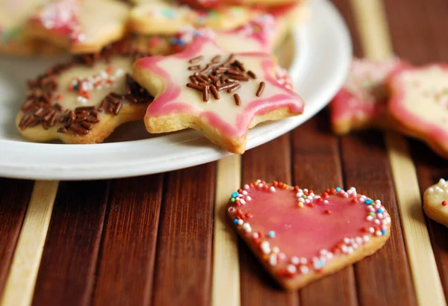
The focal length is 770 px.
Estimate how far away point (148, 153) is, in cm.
26.7
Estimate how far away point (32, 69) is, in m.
0.331
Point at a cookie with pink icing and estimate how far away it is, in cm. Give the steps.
Pixel: (214, 92)
Opposite edges: (135, 79), (302, 103)
Size in pixels = √((302 - 135)² + (103 - 79)²) = 169 px
Actual size ≈ 6.0 cm
Depth = focal length × actual size / size in pixels = 770 × 6.0 / 169 = 27.3 cm
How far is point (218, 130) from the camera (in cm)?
26.4
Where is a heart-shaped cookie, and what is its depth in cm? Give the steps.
Pixel: (308, 229)
Opposite edges: (231, 222), (388, 235)
Size in pixels = √((388 - 231)² + (235 - 222)²) = 158 px
Actual size ≈ 5.3 cm
Depth = focal length × actual size / size in pixels = 770 × 5.3 / 158 = 25.8 cm
